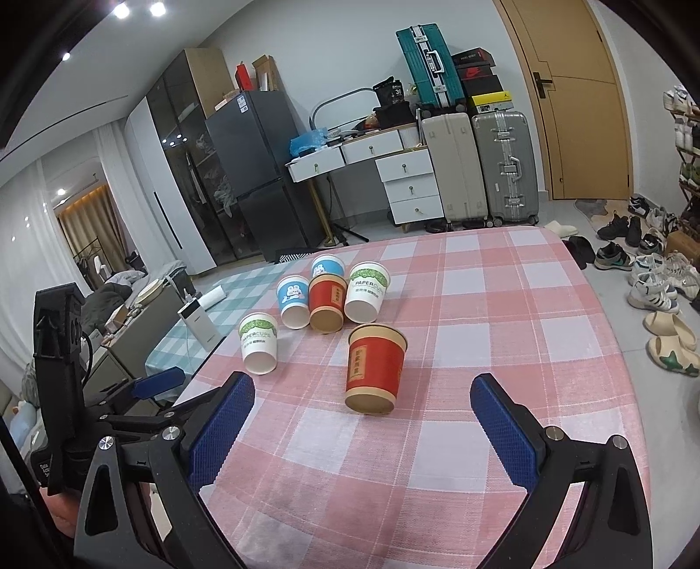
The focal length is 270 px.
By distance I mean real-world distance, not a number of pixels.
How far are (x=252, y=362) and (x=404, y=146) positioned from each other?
1.601 metres

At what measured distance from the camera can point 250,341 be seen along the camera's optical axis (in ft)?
1.269

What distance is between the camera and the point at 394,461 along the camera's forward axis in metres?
0.231

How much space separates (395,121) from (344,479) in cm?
180.3

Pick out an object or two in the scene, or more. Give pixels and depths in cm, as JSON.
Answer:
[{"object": "red cup", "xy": [375, 370], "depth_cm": 26.8}, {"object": "checked tablecloth", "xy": [503, 307], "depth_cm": 35.6}]

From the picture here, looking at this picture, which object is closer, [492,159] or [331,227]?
[492,159]

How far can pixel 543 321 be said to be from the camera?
306mm

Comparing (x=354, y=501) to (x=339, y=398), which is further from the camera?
(x=339, y=398)

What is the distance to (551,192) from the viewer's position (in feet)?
5.552

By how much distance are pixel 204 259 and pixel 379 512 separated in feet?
10.293

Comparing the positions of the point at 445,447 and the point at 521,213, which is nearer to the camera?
the point at 445,447

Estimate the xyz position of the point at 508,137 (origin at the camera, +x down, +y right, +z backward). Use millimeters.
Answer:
(-967, 871, -1189)

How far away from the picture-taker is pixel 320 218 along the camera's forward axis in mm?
2187

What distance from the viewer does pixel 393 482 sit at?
21.2 cm

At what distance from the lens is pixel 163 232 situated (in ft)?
8.613

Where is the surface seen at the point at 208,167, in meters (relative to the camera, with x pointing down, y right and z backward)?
(-1.256, -1.432, -1.998)

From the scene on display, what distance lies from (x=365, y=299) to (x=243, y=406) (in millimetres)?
312

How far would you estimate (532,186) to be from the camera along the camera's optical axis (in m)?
1.308
